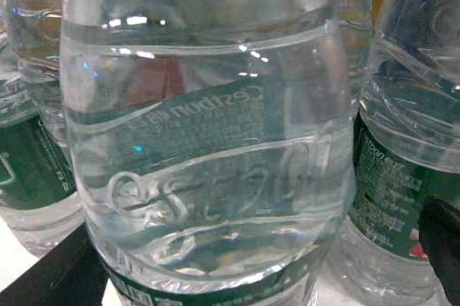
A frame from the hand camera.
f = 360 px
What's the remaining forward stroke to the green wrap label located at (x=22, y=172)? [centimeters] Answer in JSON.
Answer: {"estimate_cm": 5.8}
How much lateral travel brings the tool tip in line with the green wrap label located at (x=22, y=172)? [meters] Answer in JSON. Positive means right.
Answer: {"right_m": -0.108}
